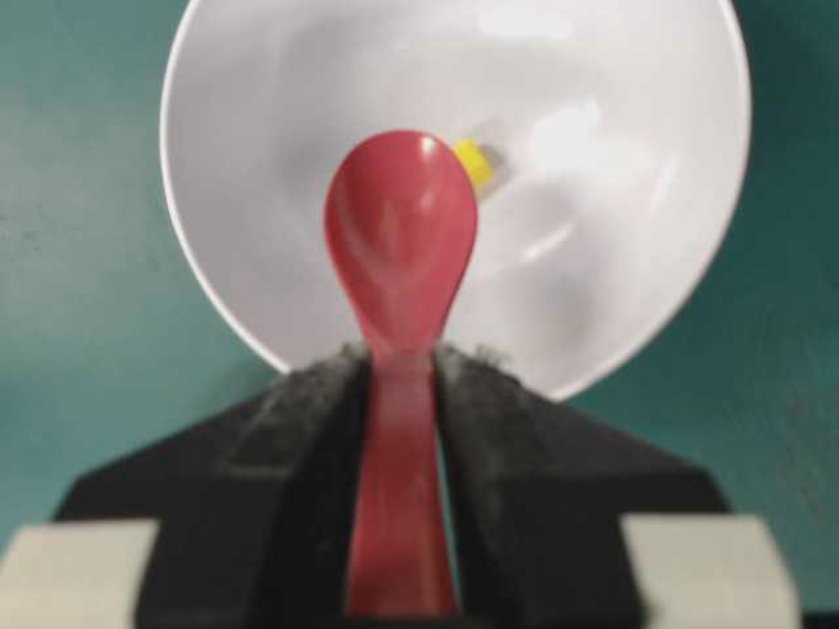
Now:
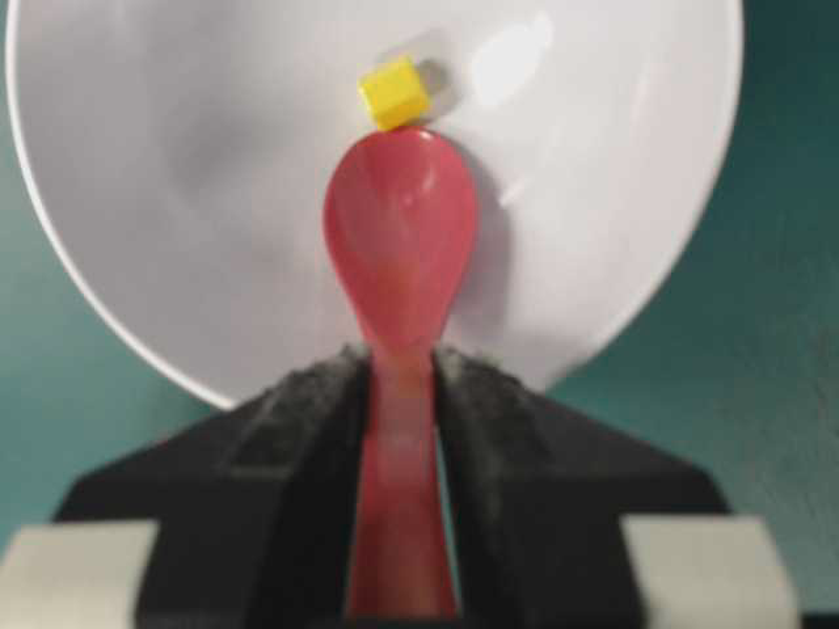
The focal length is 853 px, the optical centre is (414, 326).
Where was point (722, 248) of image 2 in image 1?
[714, 320]
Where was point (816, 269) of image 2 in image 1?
[790, 345]
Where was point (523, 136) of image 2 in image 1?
[558, 208]
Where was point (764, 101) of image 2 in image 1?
[755, 203]
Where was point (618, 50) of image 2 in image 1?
[642, 145]
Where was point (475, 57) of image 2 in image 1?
[525, 141]
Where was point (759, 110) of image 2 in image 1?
[751, 210]
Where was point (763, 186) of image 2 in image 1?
[750, 272]
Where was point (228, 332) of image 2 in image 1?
[304, 327]
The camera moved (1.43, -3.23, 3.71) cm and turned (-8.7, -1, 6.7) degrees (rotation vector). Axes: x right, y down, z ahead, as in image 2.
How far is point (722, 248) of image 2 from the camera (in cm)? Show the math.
Match in image 1: (714, 320)
Lens distortion: small
Corrected for the turn = (714, 320) rotated by (8.7, 1, -6.7) degrees = (725, 152)
Parallax in y = 152 - 248 = -96 px
Pixels from centre = 152 - 326 = -174 px
Depth = (focal length * move down - pixels from centre * move ahead) / parallax = (853 * (-3.23) - (-174) * 3.71) / (-96) = (-2755.19 - (-645.54)) / (-96) = -2109.65 / (-96) = 22.0 cm
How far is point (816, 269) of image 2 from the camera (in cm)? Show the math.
Match in image 1: (790, 345)
Lens distortion: small
Corrected for the turn = (790, 345) rotated by (8.7, 1, -6.7) degrees = (805, 169)
Parallax in y = 169 - 269 = -100 px
Pixels from centre = 169 - 326 = -157 px
Depth = (focal length * move down - pixels from centre * move ahead) / parallax = (853 * (-3.23) - (-157) * 3.71) / (-100) = (-2755.19 - (-582.47)) / (-100) = -2172.72 / (-100) = 21.7 cm
